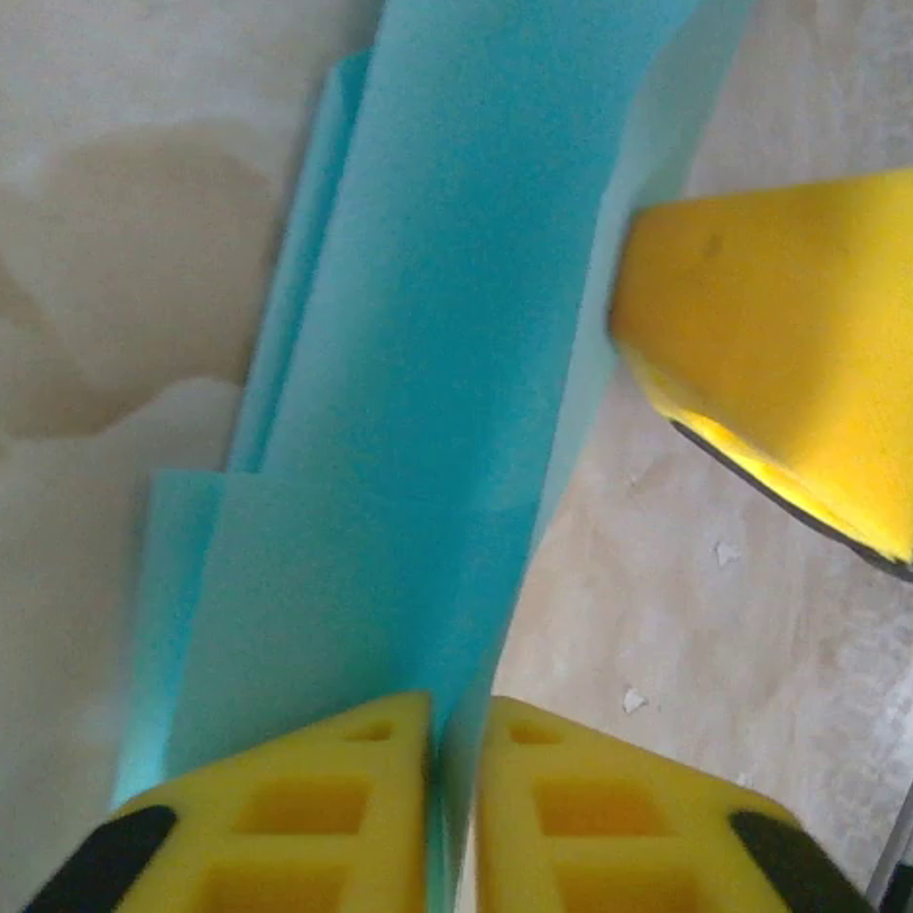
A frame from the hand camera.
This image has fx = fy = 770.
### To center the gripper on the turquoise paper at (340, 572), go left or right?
Left.

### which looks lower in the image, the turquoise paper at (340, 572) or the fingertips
The fingertips.

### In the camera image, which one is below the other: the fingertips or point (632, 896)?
Point (632, 896).

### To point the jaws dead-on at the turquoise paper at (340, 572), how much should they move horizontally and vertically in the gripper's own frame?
Left: 0.013 metres, up: 0.020 metres.

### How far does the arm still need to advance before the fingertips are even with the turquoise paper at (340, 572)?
0.005 metres.

